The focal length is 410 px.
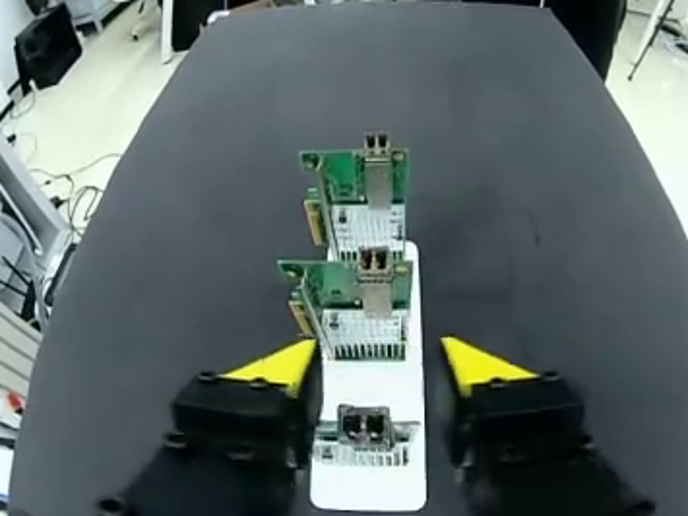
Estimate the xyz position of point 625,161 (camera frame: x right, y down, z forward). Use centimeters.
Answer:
(32.0, -10.1, 38.0)

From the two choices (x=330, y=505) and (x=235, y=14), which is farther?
(x=235, y=14)

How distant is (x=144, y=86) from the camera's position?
82.07 inches

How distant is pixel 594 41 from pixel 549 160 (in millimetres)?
664

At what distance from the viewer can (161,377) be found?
0.323m

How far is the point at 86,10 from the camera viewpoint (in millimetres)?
2689

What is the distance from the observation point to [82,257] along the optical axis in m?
0.406

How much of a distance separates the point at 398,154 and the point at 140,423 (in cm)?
30.0

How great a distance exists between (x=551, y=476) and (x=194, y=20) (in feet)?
8.806

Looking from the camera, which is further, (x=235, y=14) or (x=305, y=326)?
(x=235, y=14)

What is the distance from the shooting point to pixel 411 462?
0.858ft

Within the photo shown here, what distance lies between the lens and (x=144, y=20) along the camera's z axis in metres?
2.656

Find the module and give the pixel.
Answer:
[367,425]

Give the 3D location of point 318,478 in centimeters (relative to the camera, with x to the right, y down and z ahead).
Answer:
(-2.2, 15.9, 26.5)

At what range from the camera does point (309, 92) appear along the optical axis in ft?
1.678

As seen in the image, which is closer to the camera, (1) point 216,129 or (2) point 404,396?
(2) point 404,396

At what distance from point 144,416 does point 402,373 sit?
0.220 m

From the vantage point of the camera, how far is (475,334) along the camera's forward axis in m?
0.312
